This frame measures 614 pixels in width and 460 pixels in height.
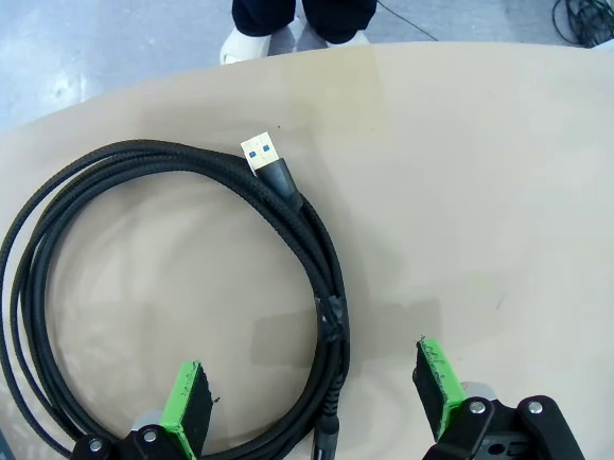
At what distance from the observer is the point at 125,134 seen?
0.161m

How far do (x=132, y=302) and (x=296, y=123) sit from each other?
111 mm

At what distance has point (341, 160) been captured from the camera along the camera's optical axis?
169 mm

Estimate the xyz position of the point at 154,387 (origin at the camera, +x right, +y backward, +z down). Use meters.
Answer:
(-0.074, -0.165, 0.076)

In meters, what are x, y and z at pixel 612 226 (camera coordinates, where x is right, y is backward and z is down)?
(0.202, -0.197, -0.005)

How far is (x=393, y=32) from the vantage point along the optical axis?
1.007m

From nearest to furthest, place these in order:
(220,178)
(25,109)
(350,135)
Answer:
(220,178) < (350,135) < (25,109)

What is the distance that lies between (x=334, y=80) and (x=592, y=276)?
0.641ft

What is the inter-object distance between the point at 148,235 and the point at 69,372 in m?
0.086

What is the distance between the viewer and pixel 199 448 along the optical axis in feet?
0.343

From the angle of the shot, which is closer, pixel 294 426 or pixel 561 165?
pixel 294 426

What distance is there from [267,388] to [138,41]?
1061 mm

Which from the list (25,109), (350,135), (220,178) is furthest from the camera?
(25,109)

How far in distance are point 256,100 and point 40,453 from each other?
233 mm

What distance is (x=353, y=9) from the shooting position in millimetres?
709

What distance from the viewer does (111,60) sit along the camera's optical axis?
2.992 feet

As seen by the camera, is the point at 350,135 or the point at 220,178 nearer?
the point at 220,178

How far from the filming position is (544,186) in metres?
0.185

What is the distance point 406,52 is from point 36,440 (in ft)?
0.970

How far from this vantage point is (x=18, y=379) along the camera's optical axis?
0.517ft

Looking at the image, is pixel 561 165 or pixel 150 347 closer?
pixel 150 347

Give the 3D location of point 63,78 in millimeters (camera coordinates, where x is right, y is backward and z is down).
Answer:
(-703, -898, -446)

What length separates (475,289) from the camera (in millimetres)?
180
